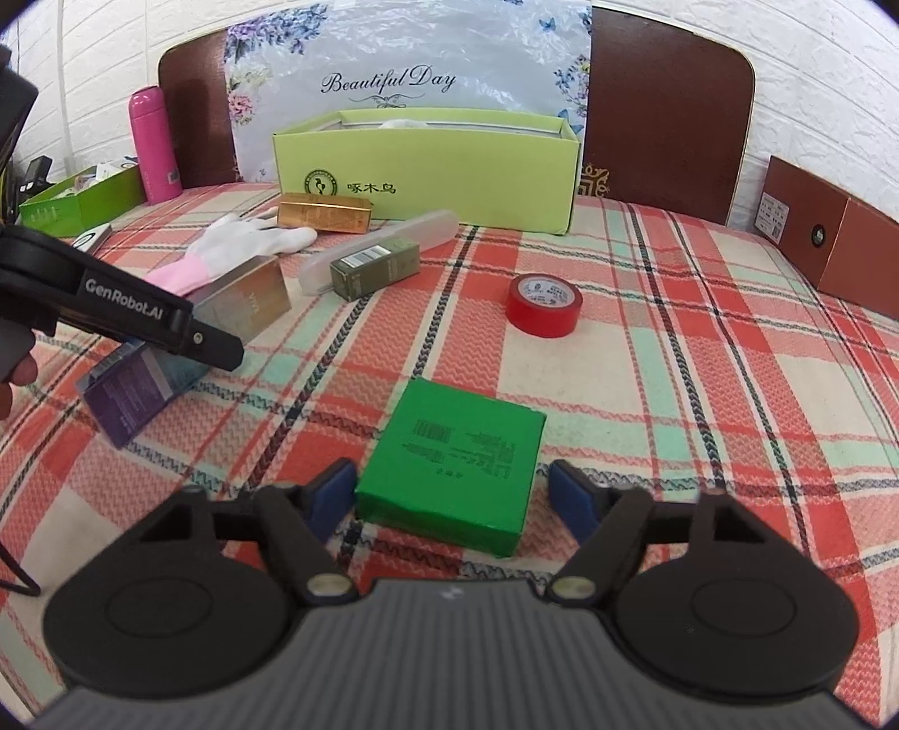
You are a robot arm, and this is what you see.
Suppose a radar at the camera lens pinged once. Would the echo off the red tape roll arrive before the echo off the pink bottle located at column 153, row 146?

Yes.

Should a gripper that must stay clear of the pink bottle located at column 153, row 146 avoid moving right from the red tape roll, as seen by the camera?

No.

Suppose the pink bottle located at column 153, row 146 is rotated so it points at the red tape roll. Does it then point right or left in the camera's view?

Right.

